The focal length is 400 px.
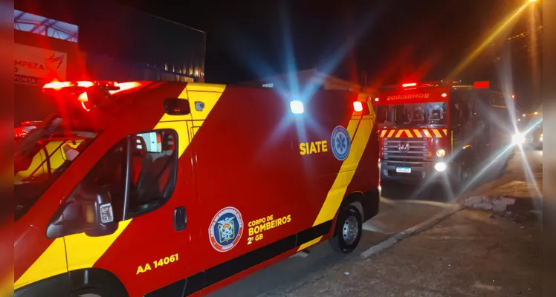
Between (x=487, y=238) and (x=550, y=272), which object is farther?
(x=487, y=238)

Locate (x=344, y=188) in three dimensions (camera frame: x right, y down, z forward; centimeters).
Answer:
(92, 55, 553)

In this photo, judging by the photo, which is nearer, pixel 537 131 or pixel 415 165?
pixel 415 165

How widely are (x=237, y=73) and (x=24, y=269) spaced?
25983 millimetres

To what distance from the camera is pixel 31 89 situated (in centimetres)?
1027

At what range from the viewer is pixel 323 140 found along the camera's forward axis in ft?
16.9

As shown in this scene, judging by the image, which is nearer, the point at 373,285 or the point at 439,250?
the point at 373,285

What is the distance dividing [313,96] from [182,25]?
38.3 ft

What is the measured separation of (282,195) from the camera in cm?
448

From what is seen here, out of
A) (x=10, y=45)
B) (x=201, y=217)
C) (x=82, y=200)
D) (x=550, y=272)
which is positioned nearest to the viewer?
(x=10, y=45)

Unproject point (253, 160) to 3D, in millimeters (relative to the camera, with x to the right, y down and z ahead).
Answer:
(-251, 120, 4141)

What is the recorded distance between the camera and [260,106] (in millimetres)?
4324

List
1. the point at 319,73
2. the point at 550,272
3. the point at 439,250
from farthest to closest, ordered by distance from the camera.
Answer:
the point at 319,73 → the point at 439,250 → the point at 550,272

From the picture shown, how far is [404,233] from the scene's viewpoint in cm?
678

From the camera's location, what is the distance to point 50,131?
349 cm

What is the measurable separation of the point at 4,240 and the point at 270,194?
10.7 feet

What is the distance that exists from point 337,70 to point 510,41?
27.7ft

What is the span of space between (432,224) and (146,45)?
1115cm

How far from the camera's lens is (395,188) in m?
11.8

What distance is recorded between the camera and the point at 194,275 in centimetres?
354

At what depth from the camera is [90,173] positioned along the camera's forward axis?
2.84 meters

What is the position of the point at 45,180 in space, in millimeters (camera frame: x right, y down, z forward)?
(-2003, 272, 3436)

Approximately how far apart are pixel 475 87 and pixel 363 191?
749 centimetres
